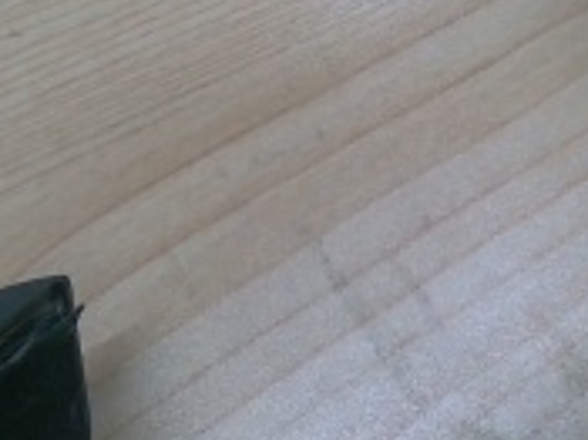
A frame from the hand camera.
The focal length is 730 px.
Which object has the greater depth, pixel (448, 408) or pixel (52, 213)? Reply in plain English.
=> Pixel (52, 213) is the farther one.
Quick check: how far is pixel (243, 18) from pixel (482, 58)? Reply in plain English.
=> I'd say 4 centimetres.
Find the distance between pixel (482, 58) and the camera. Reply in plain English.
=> Estimated at 12 centimetres.
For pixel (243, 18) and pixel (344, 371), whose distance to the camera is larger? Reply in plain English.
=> Pixel (243, 18), it's more distant.
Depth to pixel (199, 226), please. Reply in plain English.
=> It's about 11 centimetres away.
